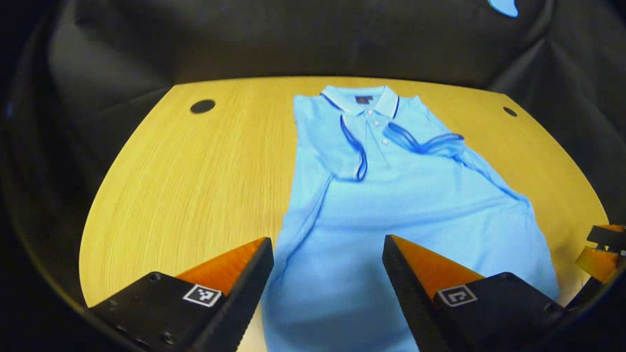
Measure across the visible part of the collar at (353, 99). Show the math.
Real size ≈ 14.3 cm
Edge pixels: (324, 97), (398, 102)
Size in the image = √((398 - 324)² + (102 - 97)²) = 74 px
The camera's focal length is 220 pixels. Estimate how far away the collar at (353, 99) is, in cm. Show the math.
Distance from the camera = focal length · real size / size in the image = 220 · 14.3 / 74 = 42.5 cm
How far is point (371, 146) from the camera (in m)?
0.32
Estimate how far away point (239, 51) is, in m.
0.41
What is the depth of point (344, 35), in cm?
42.1
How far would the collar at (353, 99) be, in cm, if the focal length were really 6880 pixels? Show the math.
Distance from the camera = focal length · real size / size in the image = 6880 · 14.3 / 74 = 1329.5 cm
